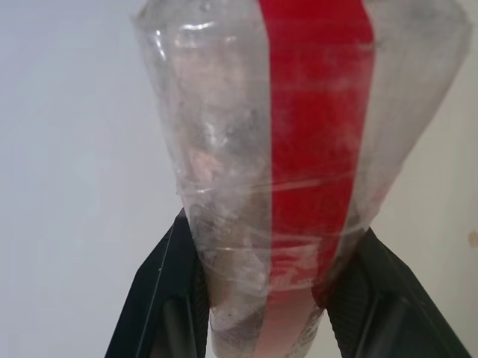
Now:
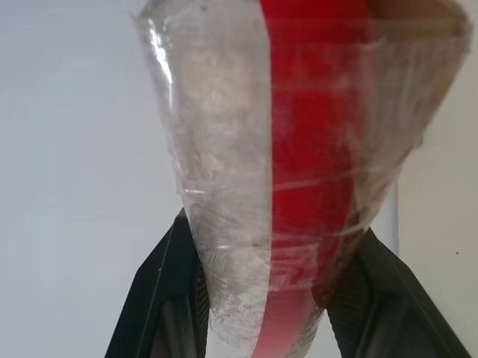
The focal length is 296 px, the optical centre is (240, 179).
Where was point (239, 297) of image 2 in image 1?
moved
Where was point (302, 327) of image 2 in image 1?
on the gripper
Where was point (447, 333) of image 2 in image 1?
on the gripper
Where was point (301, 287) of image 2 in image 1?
on the gripper
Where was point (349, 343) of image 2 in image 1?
on the gripper
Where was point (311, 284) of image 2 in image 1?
on the gripper
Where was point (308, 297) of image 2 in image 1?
on the gripper
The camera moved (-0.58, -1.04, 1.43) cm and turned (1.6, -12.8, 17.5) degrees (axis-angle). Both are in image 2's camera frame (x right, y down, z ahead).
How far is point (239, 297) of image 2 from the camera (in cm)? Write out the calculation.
Match in image 1: it moved, so can't triangulate
Depth by eye ≈ 7.0 cm
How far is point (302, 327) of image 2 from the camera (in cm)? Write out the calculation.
Match in image 1: it moves with the camera, so can't triangulate
Depth by eye ≈ 8.0 cm
